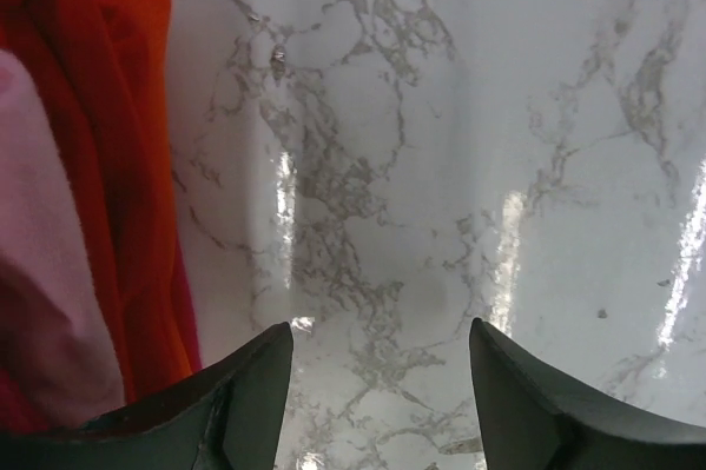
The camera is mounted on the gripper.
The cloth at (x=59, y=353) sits 9.2 cm from the camera.
